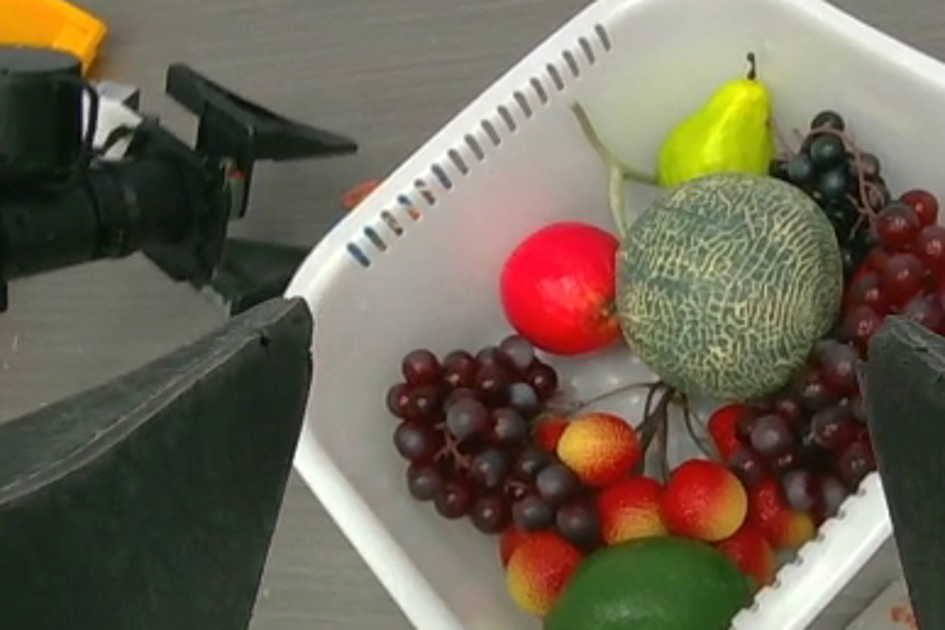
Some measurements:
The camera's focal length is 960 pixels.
left or right for the red apple at (x=560, y=272)
Tell me briefly. Left, as far as I can tell.
Am I, at my fingertips, closer than 0.8 m to the white basket at (x=404, y=277)? Answer yes or no. Yes.
What's the distance from the claw tips to the melon at (x=728, y=264)? Roughly is fine. Tell me briefly. Looks like 0.31 m.
What's the remaining forward stroke to the red apple at (x=560, y=272)? Roughly is fine. Tell me briefly. Still 0.23 m.
